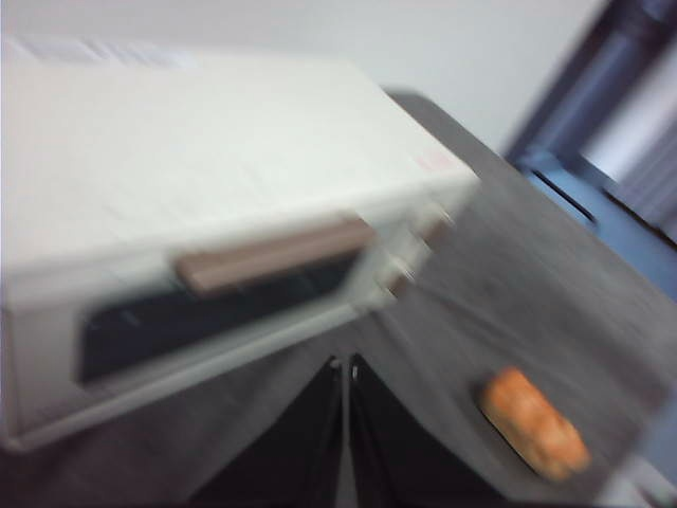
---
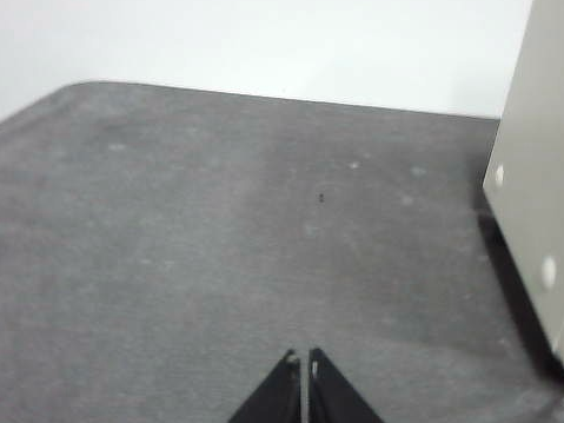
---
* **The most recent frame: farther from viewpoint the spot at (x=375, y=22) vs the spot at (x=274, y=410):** spot at (x=375, y=22)
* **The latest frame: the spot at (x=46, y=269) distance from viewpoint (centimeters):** 36
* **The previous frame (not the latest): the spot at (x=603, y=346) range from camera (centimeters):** 67
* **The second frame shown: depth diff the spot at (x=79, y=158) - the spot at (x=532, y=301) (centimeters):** 21
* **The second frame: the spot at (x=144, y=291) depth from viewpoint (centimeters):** 34
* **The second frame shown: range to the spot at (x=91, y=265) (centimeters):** 37
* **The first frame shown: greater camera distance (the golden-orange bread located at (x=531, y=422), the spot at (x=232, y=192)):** golden-orange bread located at (x=531, y=422)
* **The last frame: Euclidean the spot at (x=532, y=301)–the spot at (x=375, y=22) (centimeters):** 46
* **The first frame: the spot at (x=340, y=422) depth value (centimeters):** 10
